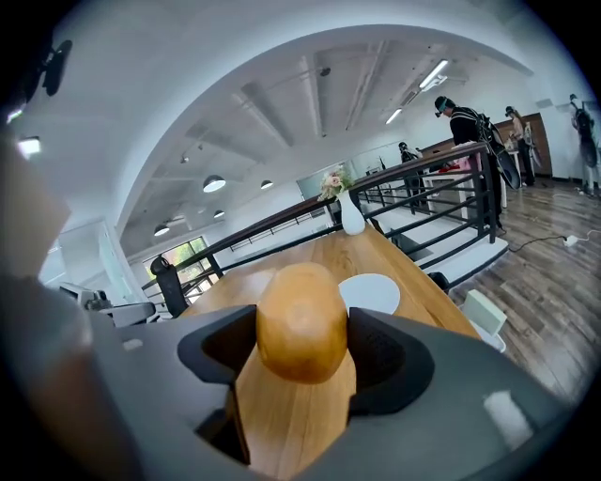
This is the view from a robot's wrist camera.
<question>How far does point 238,216 lie from the point of view of this shot, in m? Roughly is fine.</question>
<answer>6.5 m</answer>
<question>Looking from the camera, how much further away is point 202,160 than the golden-brown bun at 301,322, in m? Roughly is fine.</question>
<answer>3.5 m</answer>
<question>Is point 269,142 at less than 2 m from the camera? (yes/no)</question>
<answer>no</answer>
<question>Which sits further from the lens, point 338,240 or point 225,345?</question>
<answer>point 338,240</answer>
